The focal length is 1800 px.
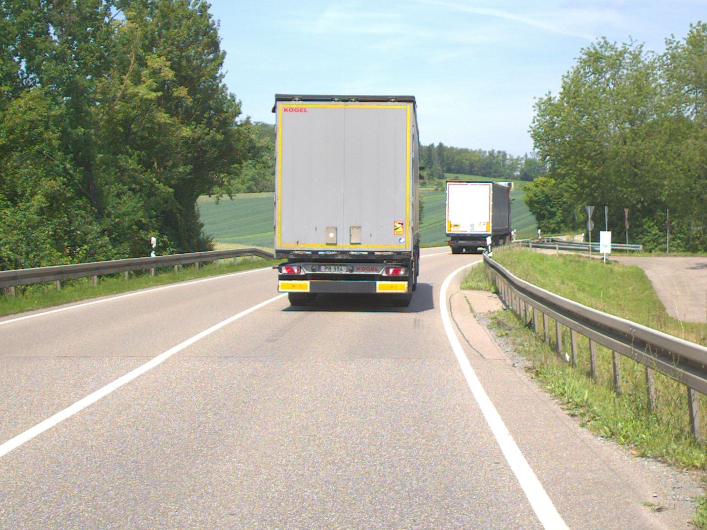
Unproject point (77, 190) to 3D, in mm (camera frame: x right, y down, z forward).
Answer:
(-8517, -2272, 55456)

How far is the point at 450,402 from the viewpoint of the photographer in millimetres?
16105

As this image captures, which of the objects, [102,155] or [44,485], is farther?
[102,155]

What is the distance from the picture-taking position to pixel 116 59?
63.3 metres

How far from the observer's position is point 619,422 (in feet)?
45.8

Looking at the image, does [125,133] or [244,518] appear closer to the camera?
[244,518]

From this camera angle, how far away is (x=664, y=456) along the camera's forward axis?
1188cm

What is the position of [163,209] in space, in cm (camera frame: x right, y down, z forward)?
(-662, -191, 6272)

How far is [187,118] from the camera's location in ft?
213

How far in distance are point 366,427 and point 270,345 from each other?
9.75 metres

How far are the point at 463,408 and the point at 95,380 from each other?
4539mm

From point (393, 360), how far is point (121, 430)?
768 centimetres

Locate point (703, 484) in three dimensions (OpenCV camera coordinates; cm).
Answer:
(212, 132, 1092)

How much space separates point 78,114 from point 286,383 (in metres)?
41.5

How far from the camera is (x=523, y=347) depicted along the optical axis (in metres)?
23.9

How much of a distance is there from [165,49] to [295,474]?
188 feet

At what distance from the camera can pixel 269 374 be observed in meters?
19.1

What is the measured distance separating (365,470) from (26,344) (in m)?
12.8

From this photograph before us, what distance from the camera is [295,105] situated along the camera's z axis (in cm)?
3183

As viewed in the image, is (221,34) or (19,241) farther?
(221,34)

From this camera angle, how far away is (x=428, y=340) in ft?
81.3

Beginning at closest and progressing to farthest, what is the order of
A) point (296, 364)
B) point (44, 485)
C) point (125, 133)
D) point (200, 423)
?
point (44, 485) < point (200, 423) < point (296, 364) < point (125, 133)

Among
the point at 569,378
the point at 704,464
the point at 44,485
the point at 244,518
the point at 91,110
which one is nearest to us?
the point at 244,518
